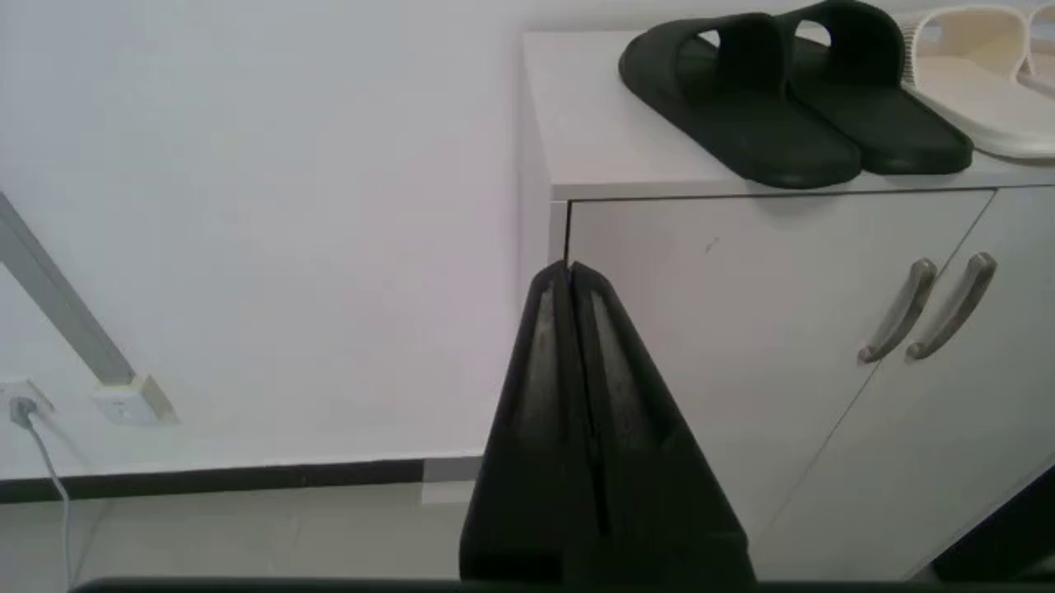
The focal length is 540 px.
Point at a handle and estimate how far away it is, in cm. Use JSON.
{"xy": [979, 264], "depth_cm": 28.2}
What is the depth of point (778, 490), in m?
0.450
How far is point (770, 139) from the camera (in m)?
0.243
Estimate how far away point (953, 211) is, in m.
0.261
